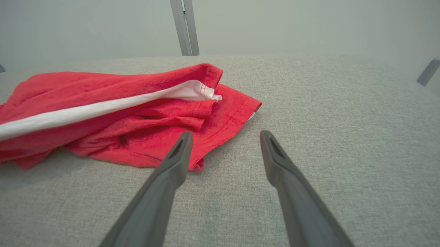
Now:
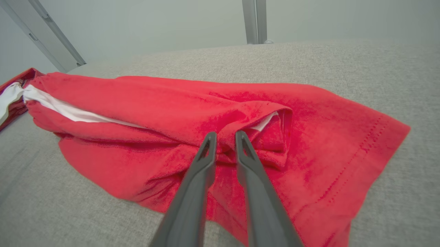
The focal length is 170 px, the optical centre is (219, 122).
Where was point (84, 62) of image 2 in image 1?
[4, 69]
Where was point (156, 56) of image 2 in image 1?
[89, 63]
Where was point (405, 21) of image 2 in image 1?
[296, 44]
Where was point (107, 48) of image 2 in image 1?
[34, 56]
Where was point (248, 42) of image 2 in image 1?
[183, 55]
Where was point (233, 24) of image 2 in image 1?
[168, 39]
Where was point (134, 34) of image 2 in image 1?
[67, 42]
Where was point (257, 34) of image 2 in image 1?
[190, 49]
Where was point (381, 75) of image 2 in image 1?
[248, 76]
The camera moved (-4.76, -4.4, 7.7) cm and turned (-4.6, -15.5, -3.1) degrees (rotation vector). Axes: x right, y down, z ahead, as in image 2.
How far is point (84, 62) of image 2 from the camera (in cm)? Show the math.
Same point in image 1: (4, 69)
Lens distortion: too large to triangulate
Depth ≈ 98.3 cm
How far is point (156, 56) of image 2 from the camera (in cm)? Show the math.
Same point in image 1: (89, 63)
Lens distortion: small
With the camera's turn undone = (89, 63) rotated by (4.6, 15.5, 3.1) degrees = (151, 52)
Shift in x = 151 - 156 = -5 px, too small to triangulate
Depth ≈ 37.5 cm
